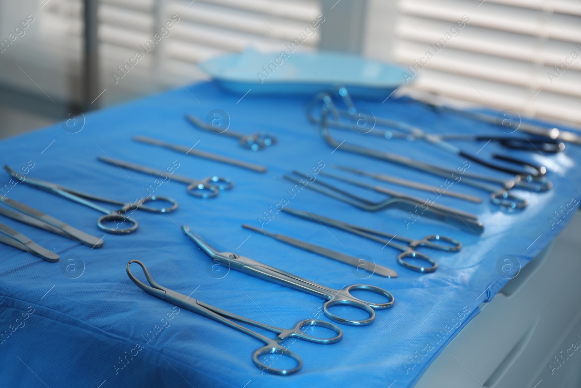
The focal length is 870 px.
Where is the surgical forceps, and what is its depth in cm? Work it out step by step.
Position in the image: (442, 142)
Endpoints: (311, 104), (541, 175)
Apparent size = √((541 − 311)² + (175 − 104)²) = 241 px
Real size ≈ 23.7 cm
Distance = focal length × real size / apparent size = 870 × 23.7 / 241 = 85.6 cm
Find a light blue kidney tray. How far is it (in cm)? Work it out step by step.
Position in the image: (304, 74)
Endpoints: (201, 68), (414, 77)
Apparent size = √((414 − 201)² + (77 − 68)²) = 213 px
Real size ≈ 23.7 cm
Distance = focal length × real size / apparent size = 870 × 23.7 / 213 = 96.8 cm
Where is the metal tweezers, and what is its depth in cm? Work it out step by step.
Position in the image: (394, 202)
Endpoints: (284, 176), (483, 225)
Apparent size = √((483 − 284)² + (225 − 176)²) = 205 px
Real size ≈ 16.7 cm
Distance = focal length × real size / apparent size = 870 × 16.7 / 205 = 70.9 cm
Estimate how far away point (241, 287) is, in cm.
61.3
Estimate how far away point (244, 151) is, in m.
0.816
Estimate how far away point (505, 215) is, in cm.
73.0
